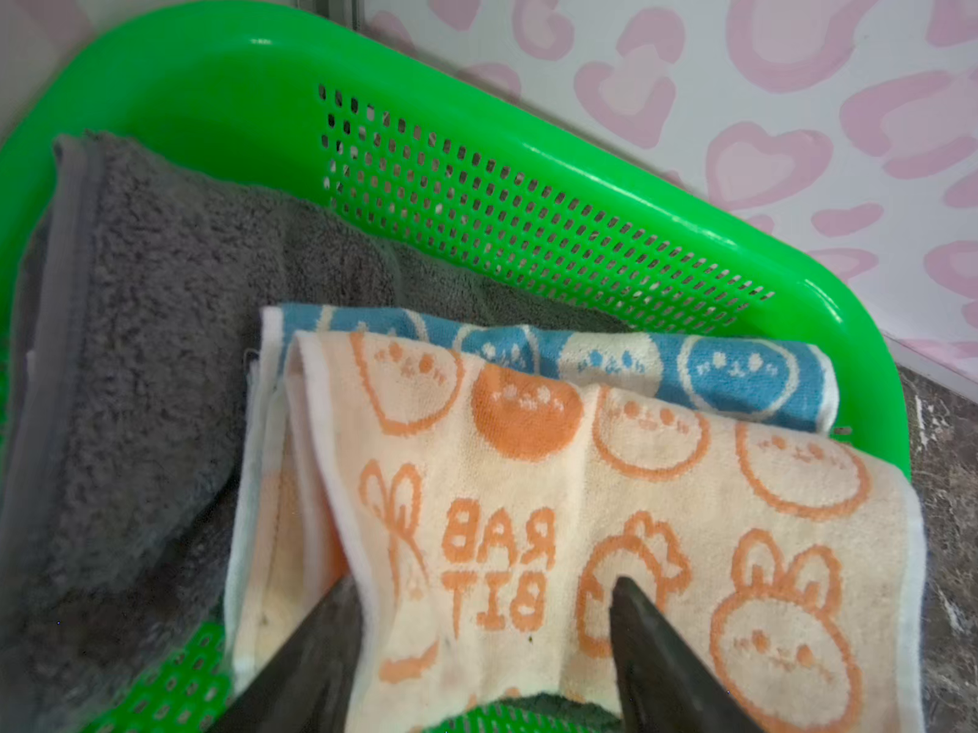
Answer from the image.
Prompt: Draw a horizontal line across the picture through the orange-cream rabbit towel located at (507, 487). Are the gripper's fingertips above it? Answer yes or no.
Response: no

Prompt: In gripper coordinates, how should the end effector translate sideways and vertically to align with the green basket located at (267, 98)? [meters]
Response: 0.090 meters to the left, 0.105 meters up

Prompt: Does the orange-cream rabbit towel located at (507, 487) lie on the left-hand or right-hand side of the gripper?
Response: right

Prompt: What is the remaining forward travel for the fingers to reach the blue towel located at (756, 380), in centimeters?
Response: ~10.0 centimeters

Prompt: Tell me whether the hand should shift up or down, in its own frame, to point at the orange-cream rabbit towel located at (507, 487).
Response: down

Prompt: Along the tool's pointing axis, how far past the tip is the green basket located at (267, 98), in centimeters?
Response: ~14.7 centimeters

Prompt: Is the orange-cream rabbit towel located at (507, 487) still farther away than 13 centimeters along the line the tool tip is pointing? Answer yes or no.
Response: no

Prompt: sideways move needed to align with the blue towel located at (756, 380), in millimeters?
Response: 126 millimeters to the right

